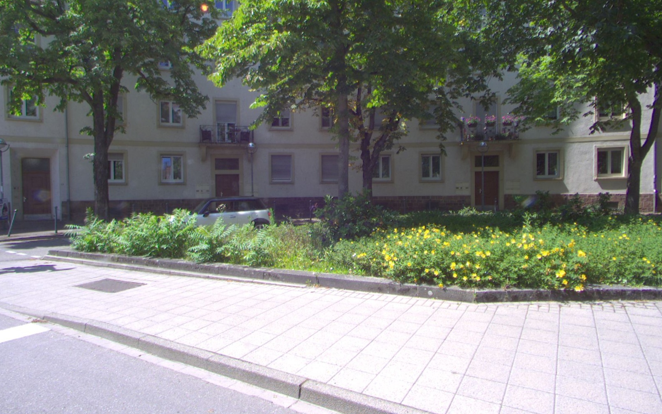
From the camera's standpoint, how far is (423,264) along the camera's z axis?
553cm

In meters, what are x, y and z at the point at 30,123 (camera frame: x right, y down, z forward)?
(-14.66, -3.89, 18.85)

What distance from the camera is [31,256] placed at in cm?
1023

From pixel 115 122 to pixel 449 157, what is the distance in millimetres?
18079

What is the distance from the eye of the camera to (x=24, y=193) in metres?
19.3

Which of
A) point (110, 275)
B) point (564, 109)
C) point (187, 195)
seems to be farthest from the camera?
point (187, 195)

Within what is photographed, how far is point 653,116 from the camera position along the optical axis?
62.1ft

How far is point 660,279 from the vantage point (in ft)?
16.4

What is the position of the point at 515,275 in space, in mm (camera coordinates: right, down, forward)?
(2233, 800, 5076)

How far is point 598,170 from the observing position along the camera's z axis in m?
23.1

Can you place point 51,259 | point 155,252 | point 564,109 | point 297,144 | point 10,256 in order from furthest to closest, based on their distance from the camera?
point 297,144
point 564,109
point 10,256
point 51,259
point 155,252

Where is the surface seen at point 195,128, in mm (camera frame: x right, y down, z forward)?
(-7661, -4270, 22351)

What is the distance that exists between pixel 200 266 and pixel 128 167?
651 inches

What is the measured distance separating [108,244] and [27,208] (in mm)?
14440

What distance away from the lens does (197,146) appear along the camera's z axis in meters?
22.4

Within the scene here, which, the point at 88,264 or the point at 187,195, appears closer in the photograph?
the point at 88,264

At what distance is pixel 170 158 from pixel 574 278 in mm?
21179

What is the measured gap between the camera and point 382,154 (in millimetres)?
24535

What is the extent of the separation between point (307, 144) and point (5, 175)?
50.2 ft

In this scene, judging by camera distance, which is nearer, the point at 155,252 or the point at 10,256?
the point at 155,252

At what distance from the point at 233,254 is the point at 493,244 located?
16.6ft

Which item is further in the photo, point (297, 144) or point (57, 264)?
point (297, 144)

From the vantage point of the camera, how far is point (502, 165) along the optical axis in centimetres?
2411
